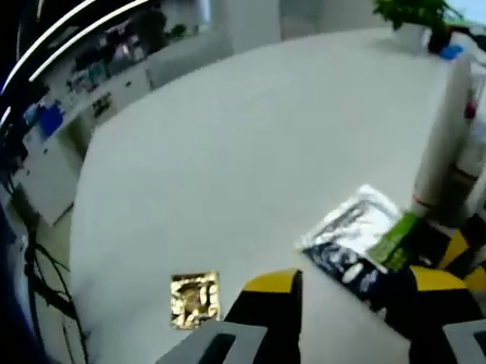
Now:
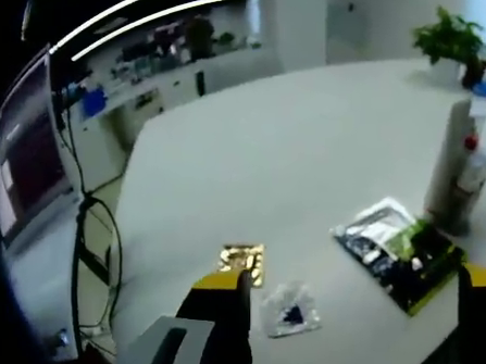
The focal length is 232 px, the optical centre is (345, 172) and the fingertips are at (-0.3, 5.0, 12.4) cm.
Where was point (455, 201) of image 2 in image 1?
[453, 187]
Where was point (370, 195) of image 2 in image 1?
[340, 187]
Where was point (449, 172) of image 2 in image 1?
[447, 153]
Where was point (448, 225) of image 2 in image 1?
[444, 216]
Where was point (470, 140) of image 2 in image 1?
[469, 108]
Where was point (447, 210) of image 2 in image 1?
[444, 200]
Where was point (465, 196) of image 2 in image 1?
[469, 180]
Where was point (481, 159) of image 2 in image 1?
[485, 132]
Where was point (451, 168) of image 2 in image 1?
[449, 147]
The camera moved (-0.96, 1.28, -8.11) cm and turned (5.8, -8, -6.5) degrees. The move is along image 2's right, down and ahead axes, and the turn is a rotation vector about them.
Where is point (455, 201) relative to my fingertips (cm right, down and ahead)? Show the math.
In image 1: (453, 187)
Lens distortion: significant, but it mostly cancels in the depth
Corrected for the turn = (453, 187) rotated by (-5.8, 8, 6.5) degrees = (493, 228)
Disparity in x = 493 - 455 = 38 px
Pixels from centre = 493 - 345 = 148 px
Depth = (focal length * move right - pixels from centre * move ahead) / disparity = (232 * (-0.96) - 148 * (-8.11)) / 38 = (-222.72 - (-1200.28)) / 38 = 977.56 / 38 = 25.7 cm
Right of the camera ≈ 13.3 cm
Down from the camera ≈ 3.6 cm
From the fingertips = (right, down, depth) - fingertips = (13.3, 3.6, 25.7) - (-0.3, 5.0, 12.4) = (13.6, -1.4, 13.3) cm
Would closing now pinch that exact spot? no
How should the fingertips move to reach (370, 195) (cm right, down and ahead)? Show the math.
In image 1: (340, 187)
Lens distortion: small
Corrected for the turn = (340, 187) rotated by (-5.8, 8, 6.5) degrees = (370, 212)
Disparity in y = 212 - 195 = 17 px
Pixels from centre = 212 - 172 = 40 px
Depth = (focal length * move down - pixels from centre * move ahead) / disparity = (232 * 1.28 - 40 * (-8.11)) / 17 = (296.96 - (-324.4)) / 17 = 621.36 / 17 = 36.6 cm
Right of the camera = (x - centre x) * depth / focal length = (370 - 345) * 36.6 / 232 = 3.9 cm
Down from the camera = (y - centre y) * depth / focal length = (195 - 172) * 36.6 / 232 = 3.6 cm
From the fingertips = (right, down, depth) - fingertips = (3.9, 3.6, 36.6) - (-0.3, 5.0, 12.4) = (4.2, -1.4, 24.2) cm
Would closing now pinch that exact spot? no
